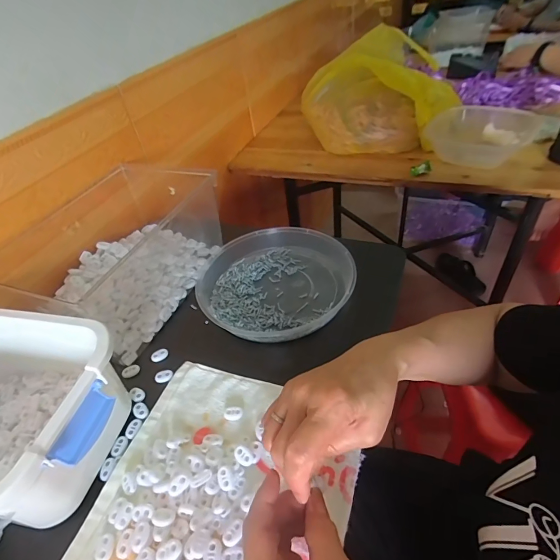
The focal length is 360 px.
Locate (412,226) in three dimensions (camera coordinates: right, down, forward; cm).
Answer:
(73.5, -29.7, 198.4)

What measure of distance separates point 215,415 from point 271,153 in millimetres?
781

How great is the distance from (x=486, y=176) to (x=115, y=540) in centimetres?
88.2

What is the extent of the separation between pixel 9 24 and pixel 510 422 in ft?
3.582

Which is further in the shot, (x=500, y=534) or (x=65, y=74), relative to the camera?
(x=65, y=74)

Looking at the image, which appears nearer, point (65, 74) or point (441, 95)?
point (65, 74)

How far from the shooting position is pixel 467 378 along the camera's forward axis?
0.377 meters

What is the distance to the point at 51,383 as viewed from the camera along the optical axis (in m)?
0.452

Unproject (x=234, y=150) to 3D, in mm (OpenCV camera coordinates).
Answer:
(-132, -378, 1044)

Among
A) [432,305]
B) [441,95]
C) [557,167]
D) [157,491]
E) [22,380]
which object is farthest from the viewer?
[432,305]

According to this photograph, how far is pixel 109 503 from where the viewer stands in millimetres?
355

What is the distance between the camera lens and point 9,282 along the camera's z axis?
49.2 centimetres

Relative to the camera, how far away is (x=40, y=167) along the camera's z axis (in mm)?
516

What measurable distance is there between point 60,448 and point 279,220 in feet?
3.514

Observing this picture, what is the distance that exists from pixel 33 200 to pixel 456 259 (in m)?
1.591

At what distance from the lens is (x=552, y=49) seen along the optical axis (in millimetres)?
1156

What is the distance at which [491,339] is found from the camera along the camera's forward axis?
36.6 cm

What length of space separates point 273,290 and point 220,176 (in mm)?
625

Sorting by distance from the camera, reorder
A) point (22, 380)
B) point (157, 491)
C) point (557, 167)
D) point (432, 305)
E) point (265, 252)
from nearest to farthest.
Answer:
point (157, 491)
point (22, 380)
point (265, 252)
point (557, 167)
point (432, 305)

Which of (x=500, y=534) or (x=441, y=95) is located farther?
(x=441, y=95)

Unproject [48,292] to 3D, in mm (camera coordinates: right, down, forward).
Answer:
(-352, 19, 541)

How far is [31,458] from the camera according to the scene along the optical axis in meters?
0.280

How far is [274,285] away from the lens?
569 millimetres
